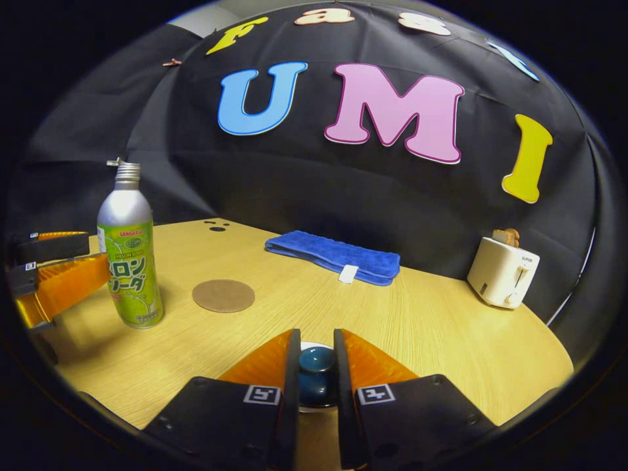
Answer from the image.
**What is the direct line distance between the teacup lid at (316, 367) and the spot at (271, 142)?**
64.6 centimeters.

**Between the round brown coaster at (223, 296) and the spot at (407, 148), which is nearer the lens?**
The round brown coaster at (223, 296).

**From the camera's viewpoint, is the teacup lid at (316, 367) closer in than the spot at (415, 314)?**
Yes.

**What's the length of the vector from the folded blue towel at (333, 256) to the round brown coaster at (223, 296)?**
31.3 centimeters.

**Estimate the camera's range to the folded blue towel at (333, 256).**
52.9 centimeters.

